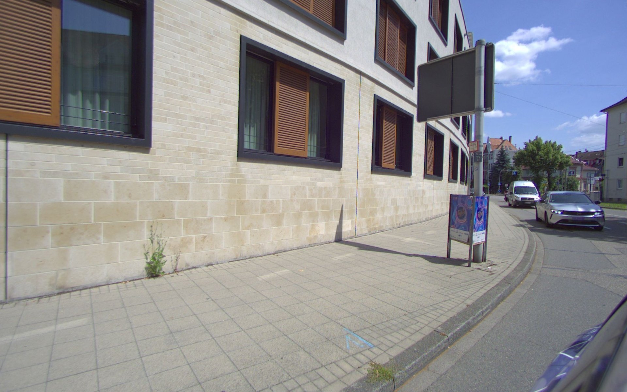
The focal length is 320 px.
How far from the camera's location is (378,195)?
9439 mm

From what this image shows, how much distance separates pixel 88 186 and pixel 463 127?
75.2 ft

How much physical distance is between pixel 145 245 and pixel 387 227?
279 inches

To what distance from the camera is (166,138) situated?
4.83 m

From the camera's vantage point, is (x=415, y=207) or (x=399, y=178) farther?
(x=415, y=207)

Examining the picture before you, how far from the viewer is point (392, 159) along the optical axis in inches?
415

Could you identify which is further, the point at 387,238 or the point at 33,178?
the point at 387,238

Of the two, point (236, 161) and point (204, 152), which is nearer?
point (204, 152)

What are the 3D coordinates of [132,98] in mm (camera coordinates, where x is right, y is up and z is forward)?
(-2585, 1321, 4748)

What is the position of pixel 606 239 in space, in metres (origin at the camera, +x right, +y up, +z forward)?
(8.90, -1.35, 9.70)

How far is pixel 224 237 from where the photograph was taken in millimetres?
5561

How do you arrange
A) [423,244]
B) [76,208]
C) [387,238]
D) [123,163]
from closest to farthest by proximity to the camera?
[76,208] → [123,163] → [423,244] → [387,238]

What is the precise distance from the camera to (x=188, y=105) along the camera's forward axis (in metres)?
5.05

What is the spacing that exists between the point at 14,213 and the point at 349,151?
6384 millimetres

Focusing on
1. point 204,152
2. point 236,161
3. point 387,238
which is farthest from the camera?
point 387,238

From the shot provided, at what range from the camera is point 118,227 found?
439 centimetres

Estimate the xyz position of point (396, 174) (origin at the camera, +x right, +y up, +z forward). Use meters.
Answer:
(2.77, 0.55, 10.34)

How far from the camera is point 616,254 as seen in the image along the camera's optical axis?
7.50m

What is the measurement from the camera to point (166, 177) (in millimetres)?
4842

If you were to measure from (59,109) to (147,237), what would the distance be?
1.90m

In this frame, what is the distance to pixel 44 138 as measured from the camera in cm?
381

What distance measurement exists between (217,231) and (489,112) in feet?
18.9

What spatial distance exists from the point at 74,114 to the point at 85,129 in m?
0.39
